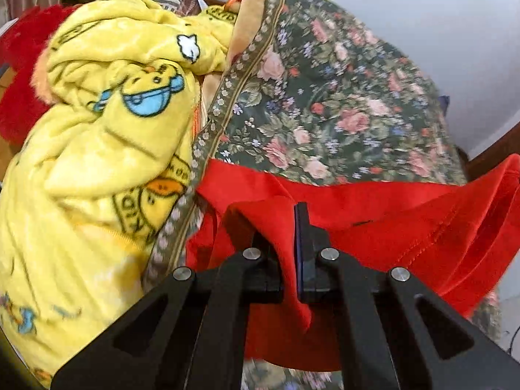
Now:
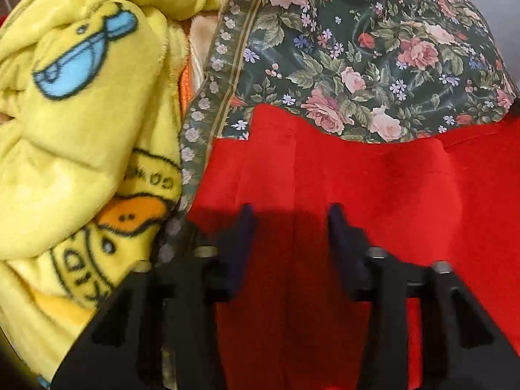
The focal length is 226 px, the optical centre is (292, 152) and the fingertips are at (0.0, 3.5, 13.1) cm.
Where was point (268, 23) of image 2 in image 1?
[252, 88]
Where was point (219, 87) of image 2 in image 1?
[215, 127]
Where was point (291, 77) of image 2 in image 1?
[260, 128]
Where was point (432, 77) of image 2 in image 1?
[359, 139]
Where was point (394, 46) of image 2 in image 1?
[337, 114]
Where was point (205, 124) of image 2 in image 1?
[205, 148]
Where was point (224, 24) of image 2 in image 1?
[224, 84]
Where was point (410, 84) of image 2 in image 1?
[342, 143]
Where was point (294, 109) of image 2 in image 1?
[258, 149]
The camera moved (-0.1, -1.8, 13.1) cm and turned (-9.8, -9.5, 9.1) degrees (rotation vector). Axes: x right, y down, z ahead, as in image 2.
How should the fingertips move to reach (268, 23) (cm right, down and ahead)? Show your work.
Match in image 1: (252, 88)
Lens distortion: too large to triangulate
Estimated depth ≈ 22.1 cm
Right of the camera ≈ -2.7 cm
Down from the camera ≈ -14.3 cm
From the fingertips = (right, down, depth) − fingertips = (-2.7, -14.3, 22.1) − (0.0, 3.5, 13.1) = (-2.7, -17.8, 9.0) cm
If I closed now, would that point be between the fingertips? no
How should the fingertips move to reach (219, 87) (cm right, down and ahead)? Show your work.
Match in image 1: (215, 127)
Lens distortion: small
With the camera's turn undone = (215, 127) rotated by (9.8, 9.5, -9.1) degrees = (247, 98)
Shift in x = 247 − 219 = 28 px
Pixels from centre = 247 − 292 = -45 px
Depth = (focal length × move right − pixels from centre × move ahead) ÷ shift = (226 × (-0.1) − (-45) × 13.1) ÷ 28 = (-22.6 − (-589.5)) ÷ 28 = 566.9 ÷ 28 = 20.2 cm
Right of the camera ≈ -6.9 cm
Down from the camera ≈ -6.1 cm
From the fingertips = (right, down, depth) − fingertips = (-6.9, -6.1, 20.2) − (0.0, 3.5, 13.1) = (-6.9, -9.6, 7.1) cm
If I closed now, would that point be between the fingertips? no
